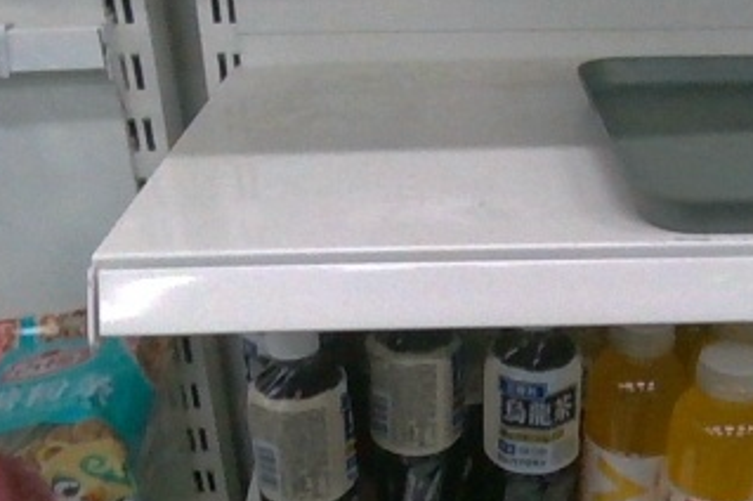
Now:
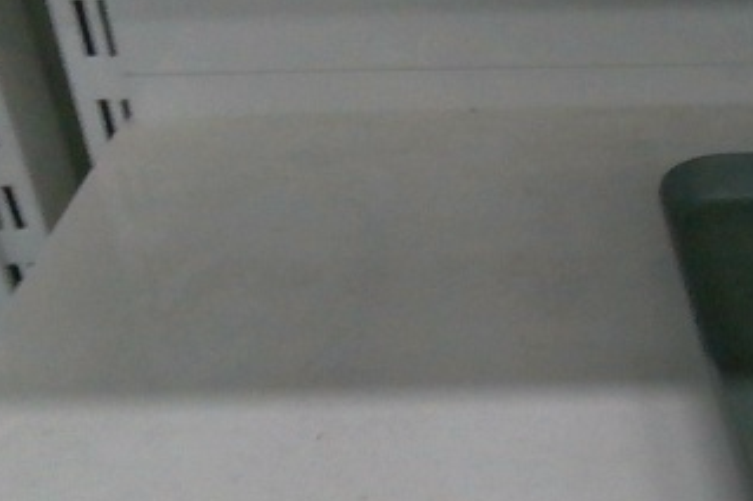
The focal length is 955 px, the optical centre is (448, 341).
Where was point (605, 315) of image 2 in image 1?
[545, 127]
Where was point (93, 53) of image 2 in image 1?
[219, 21]
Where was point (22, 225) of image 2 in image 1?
[152, 148]
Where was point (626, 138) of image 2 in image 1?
[563, 71]
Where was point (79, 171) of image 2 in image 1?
[192, 110]
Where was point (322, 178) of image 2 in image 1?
[368, 87]
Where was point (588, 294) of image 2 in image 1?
[536, 121]
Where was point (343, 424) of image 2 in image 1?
[395, 159]
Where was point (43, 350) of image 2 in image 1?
[211, 145]
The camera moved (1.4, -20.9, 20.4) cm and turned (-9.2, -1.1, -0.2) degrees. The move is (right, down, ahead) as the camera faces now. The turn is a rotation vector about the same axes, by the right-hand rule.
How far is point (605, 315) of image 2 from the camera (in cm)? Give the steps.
In image 1: (545, 127)
Lens distortion: small
Without the rotation = (545, 127) rotated by (9.2, 1.1, 0.2) degrees = (570, -42)
Parallax in y = -42 - 315 = -357 px
Pixels from centre = -42 - 341 = -383 px
Depth = (focal length · move down - pixels from centre · move ahead) / parallax = (955 · (-20.9) - (-383) · 20.4) / (-357) = (-19959.5 - (-7813.2)) / (-357) = -12146.3 / (-357) = 34.0 cm
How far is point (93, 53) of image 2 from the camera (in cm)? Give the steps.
In image 1: (219, 21)
Lens distortion: small
Without the rotation = (219, 21) rotated by (9.2, 1.1, 0.2) degrees = (224, -160)
Parallax in y = -160 - 53 = -213 px
Pixels from centre = -160 - 341 = -501 px
Depth = (focal length · move down - pixels from centre · move ahead) / parallax = (955 · (-20.9) - (-501) · 20.4) / (-213) = (-19959.5 - (-10220.4)) / (-213) = -9739.1 / (-213) = 45.7 cm
